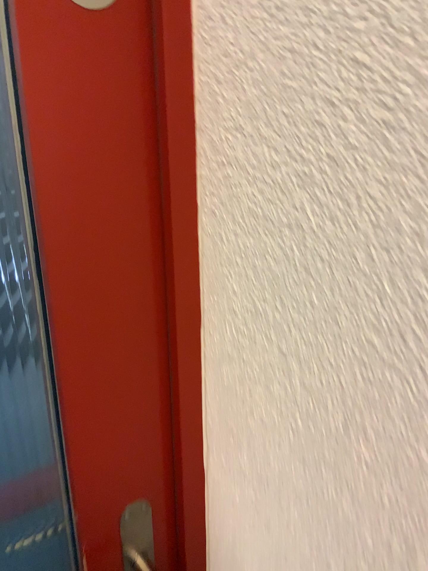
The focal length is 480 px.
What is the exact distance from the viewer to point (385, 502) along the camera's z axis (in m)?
0.32

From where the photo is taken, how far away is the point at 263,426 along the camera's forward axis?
0.43 meters

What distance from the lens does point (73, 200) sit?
0.41 meters

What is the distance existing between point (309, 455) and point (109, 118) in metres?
0.33

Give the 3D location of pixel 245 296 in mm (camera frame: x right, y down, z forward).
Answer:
(28, 15, 421)

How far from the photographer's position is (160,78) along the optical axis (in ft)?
1.34

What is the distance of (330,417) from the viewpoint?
0.35 metres

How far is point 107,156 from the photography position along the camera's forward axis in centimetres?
42

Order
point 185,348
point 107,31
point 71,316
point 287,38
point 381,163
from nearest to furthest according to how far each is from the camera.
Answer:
point 381,163 < point 287,38 < point 107,31 < point 71,316 < point 185,348

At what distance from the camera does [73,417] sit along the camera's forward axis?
46 centimetres

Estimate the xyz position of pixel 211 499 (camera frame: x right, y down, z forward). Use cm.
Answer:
(0, 24, 52)

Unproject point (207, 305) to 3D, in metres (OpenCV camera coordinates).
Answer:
(-0.01, 0.03, 0.48)

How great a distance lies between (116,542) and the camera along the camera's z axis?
0.52 metres

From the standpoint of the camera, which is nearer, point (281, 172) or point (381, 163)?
point (381, 163)

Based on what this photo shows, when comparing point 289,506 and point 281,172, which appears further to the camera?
point 289,506

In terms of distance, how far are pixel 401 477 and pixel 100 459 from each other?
31 centimetres

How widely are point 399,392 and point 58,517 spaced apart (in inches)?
18.1

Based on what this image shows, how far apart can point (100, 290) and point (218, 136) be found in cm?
18

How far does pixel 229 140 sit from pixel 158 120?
0.07 meters

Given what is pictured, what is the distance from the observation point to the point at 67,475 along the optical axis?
0.48 metres

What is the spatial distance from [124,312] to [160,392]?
0.37ft

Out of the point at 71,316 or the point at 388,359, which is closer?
the point at 388,359

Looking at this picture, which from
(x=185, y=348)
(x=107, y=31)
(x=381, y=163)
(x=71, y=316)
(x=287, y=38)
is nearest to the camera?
(x=381, y=163)
